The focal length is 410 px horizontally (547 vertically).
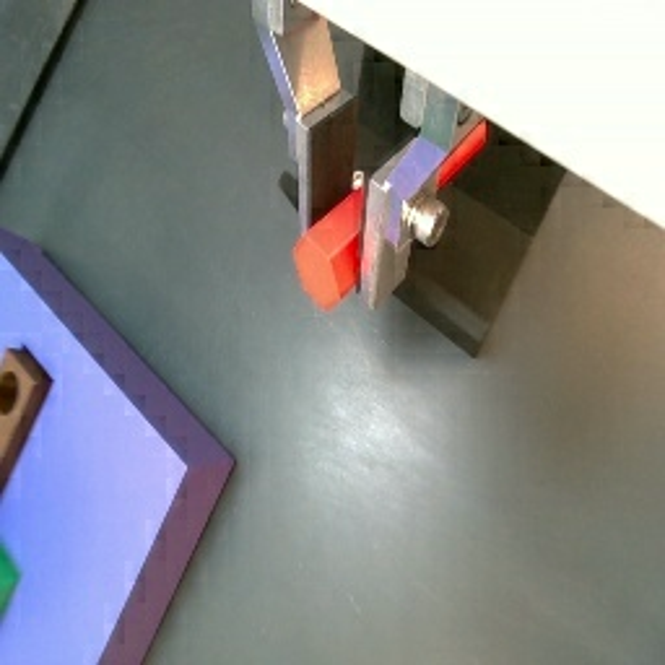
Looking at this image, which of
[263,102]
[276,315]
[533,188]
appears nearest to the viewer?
[533,188]

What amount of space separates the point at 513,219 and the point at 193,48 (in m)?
0.253

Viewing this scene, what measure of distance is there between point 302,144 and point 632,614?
0.218m

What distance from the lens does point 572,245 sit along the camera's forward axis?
8.56 inches

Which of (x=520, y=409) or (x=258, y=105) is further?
(x=258, y=105)

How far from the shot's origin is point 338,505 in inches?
9.28

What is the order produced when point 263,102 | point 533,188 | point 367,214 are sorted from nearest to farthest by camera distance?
point 367,214, point 533,188, point 263,102

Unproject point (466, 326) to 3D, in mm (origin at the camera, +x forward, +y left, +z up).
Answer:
(181, -63, 3)

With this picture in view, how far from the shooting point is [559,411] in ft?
0.687

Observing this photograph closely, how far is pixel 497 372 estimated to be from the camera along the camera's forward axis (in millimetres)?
220

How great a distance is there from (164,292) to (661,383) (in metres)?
0.297

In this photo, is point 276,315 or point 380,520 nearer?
point 380,520

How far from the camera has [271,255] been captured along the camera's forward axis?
26.9cm

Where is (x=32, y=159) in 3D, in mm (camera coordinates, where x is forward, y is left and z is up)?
(347, 251, 114)

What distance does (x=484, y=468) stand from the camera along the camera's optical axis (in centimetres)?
21.6

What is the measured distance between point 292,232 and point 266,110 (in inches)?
2.87

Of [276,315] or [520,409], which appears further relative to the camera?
[276,315]

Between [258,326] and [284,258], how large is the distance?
0.122 feet

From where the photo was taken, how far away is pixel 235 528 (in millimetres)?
252

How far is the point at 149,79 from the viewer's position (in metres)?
0.320

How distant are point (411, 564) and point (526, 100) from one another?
19.8 centimetres

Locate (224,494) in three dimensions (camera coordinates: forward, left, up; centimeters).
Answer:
(25.7, 6.3, -7.6)

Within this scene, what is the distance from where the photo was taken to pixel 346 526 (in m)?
0.233
